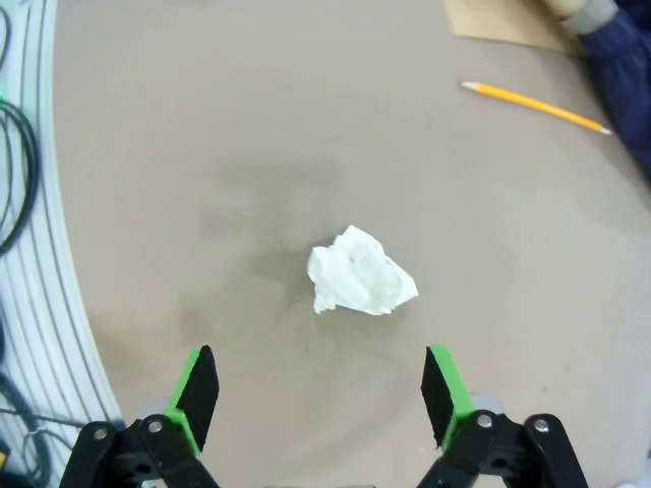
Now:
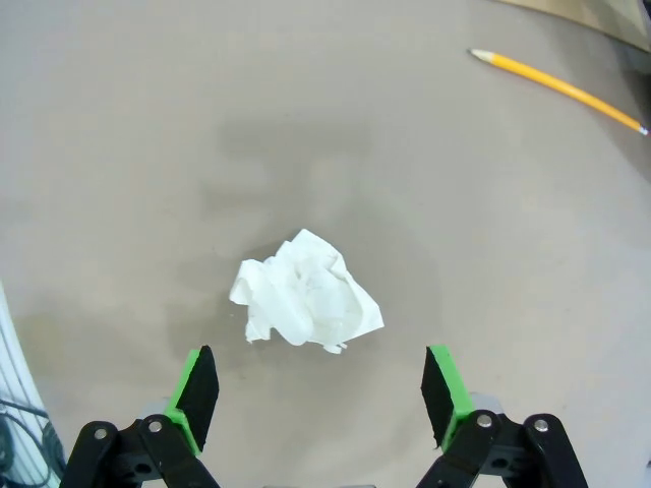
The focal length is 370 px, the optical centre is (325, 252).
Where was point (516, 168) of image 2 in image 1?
[504, 171]
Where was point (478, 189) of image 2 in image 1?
[477, 189]
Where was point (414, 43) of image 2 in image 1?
[421, 81]
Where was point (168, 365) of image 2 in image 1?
[241, 346]
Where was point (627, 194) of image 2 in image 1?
[598, 185]
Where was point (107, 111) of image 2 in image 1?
[184, 138]
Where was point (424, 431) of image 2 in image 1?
hidden
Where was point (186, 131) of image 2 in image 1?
[254, 154]
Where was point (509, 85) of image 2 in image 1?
[494, 108]
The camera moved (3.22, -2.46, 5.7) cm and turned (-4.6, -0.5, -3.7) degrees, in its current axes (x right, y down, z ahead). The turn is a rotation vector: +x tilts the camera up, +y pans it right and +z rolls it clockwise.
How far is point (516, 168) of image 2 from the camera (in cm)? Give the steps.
Match in image 1: (504, 171)
Lens distortion: too large to triangulate
Estimated depth ≈ 20.1 cm
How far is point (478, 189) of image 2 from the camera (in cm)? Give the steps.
Match in image 1: (477, 189)
Lens distortion: too large to triangulate
Estimated depth ≈ 20.1 cm
